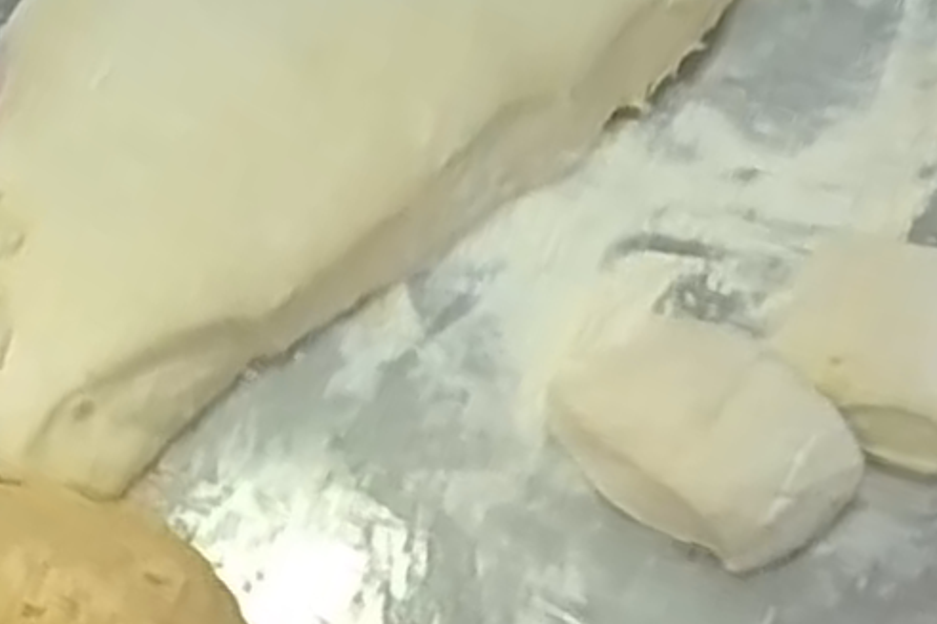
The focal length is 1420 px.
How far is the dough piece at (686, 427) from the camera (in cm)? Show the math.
Endpoints: (595, 350), (821, 534)
Real size ≈ 12.5 cm
Apparent size = √((821 − 595)² + (534 − 350)²) = 291 px
Depth = focal length × real size / apparent size = 1420 × 12.5 / 291 = 61.0 cm
